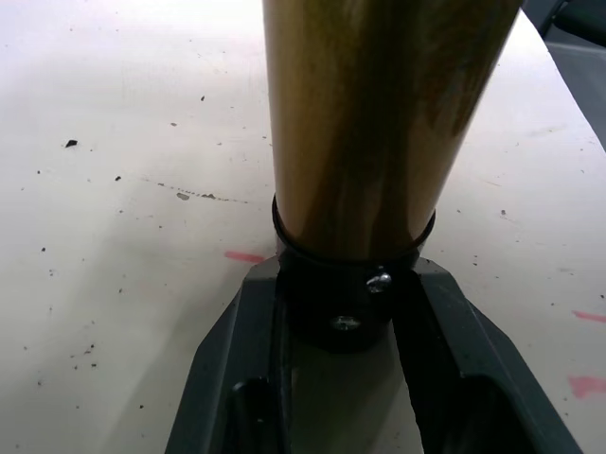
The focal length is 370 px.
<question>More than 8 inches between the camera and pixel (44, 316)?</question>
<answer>no</answer>
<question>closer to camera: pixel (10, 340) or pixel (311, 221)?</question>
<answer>pixel (311, 221)</answer>
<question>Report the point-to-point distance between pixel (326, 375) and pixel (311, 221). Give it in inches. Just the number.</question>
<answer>1.6</answer>
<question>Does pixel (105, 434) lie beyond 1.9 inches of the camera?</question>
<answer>yes</answer>
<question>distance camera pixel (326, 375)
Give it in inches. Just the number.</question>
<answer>3.4</answer>
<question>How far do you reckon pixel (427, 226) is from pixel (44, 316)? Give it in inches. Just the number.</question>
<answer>3.7</answer>
